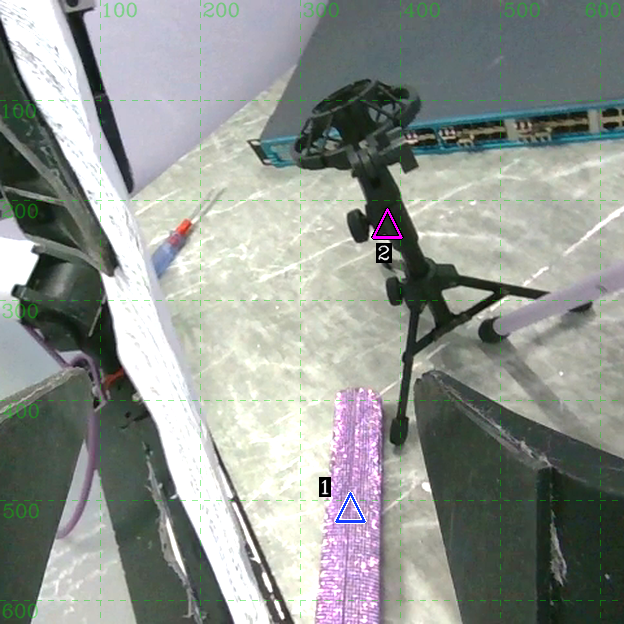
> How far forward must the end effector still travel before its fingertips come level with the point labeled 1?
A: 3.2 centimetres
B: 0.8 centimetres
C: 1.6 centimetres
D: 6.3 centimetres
D
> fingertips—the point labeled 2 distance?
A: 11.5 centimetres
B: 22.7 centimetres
B
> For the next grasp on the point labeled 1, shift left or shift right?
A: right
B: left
A
